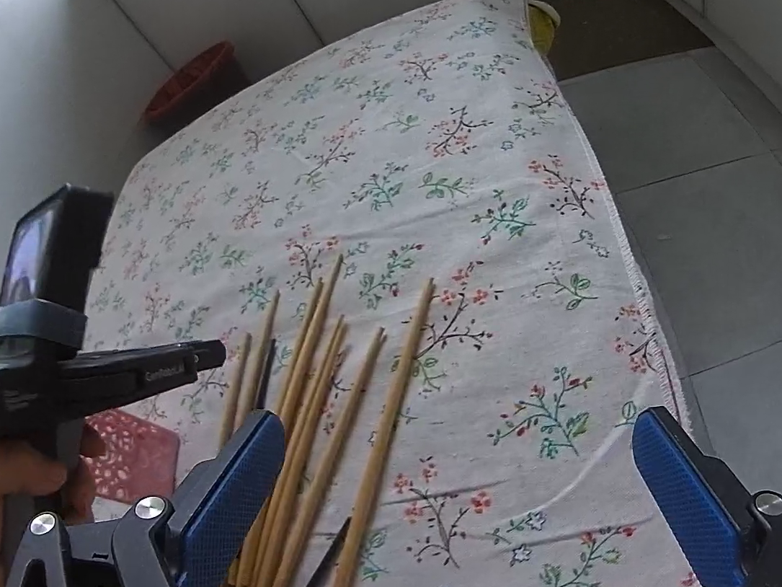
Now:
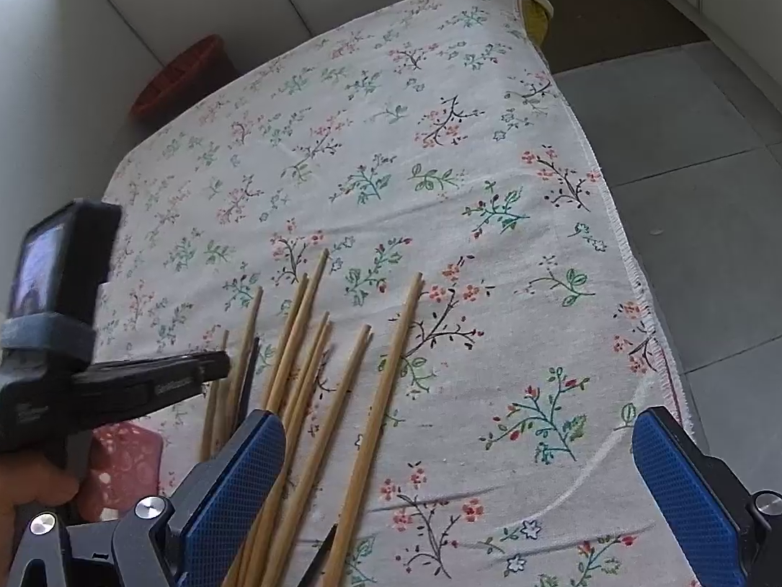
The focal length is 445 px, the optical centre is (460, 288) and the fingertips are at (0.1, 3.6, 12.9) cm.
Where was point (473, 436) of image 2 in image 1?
[481, 433]
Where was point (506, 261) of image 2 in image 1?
[514, 266]
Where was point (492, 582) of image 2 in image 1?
[499, 571]
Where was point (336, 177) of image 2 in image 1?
[349, 184]
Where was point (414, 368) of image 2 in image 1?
[426, 368]
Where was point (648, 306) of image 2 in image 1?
[648, 309]
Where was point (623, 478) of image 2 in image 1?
[624, 473]
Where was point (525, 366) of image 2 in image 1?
[532, 366]
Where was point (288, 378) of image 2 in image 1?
[305, 378]
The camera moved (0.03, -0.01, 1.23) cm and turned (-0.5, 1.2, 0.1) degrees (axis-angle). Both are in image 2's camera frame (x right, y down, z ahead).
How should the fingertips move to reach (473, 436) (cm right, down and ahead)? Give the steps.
In image 1: (481, 433)
Lens distortion: small
Without the rotation = (481, 433) rotated by (0.5, -1.2, -0.1) degrees = (472, 429)
Disparity in y = 429 - 436 = -7 px, too small to triangulate
Estimated depth ≈ 20.8 cm
Right of the camera ≈ 0.6 cm
Down from the camera ≈ 7.2 cm
Offset = (right, down, depth) - fingertips = (0.6, 7.2, 20.8) - (0.1, 3.6, 12.9) = (0.5, 3.6, 7.9) cm
If I closed now, would that point be between the fingertips? no
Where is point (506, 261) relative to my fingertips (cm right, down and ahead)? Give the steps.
In image 1: (514, 266)
Lens distortion: small
Without the rotation = (514, 266) rotated by (0.5, -1.2, -0.1) degrees = (505, 262)
Disparity in x = 505 - 506 = -1 px, too small to triangulate
Estimated depth ≈ 24.7 cm
Right of the camera = (x - centre x) · depth / focal length = (506 - 460) · 24.7 / 445 = 2.6 cm
Down from the camera = (y - centre y) · depth / focal length = (261 - 288) · 24.7 / 445 = -1.5 cm
Offset = (right, down, depth) - fingertips = (2.6, -1.5, 24.7) - (0.1, 3.6, 12.9) = (2.5, -5.1, 11.8) cm
If I closed now, would that point be between the fingertips? no
